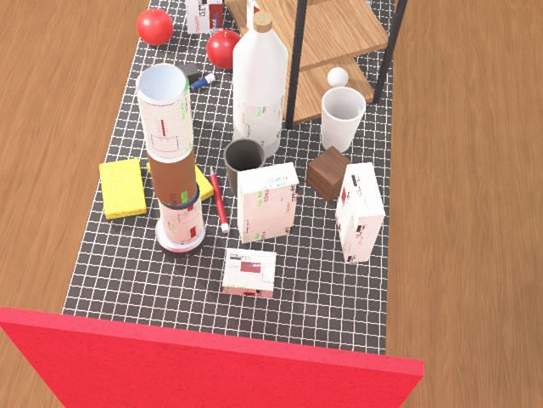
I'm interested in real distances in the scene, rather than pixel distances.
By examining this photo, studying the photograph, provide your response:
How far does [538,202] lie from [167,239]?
160.4 cm

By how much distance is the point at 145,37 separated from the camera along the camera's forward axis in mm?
1385

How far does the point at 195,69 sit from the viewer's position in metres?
1.357

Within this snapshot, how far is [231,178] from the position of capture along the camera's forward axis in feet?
3.919

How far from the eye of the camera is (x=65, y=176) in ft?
7.615

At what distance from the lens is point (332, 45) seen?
4.014 feet

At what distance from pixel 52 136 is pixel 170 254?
1.410 metres

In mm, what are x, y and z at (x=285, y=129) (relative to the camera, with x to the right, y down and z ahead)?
(27, -142, 1329)

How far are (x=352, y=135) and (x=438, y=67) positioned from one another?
1512 millimetres

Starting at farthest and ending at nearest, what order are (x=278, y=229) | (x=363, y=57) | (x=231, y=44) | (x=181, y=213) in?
(x=363, y=57), (x=231, y=44), (x=278, y=229), (x=181, y=213)

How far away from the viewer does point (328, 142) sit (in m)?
1.281

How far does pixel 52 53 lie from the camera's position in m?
2.599

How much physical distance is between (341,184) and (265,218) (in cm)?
16.5

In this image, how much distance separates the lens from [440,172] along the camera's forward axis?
94.36 inches

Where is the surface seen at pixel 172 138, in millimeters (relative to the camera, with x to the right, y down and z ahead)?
(-129, -86, 904)

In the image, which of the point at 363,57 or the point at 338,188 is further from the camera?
the point at 363,57

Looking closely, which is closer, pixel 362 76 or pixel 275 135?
pixel 275 135
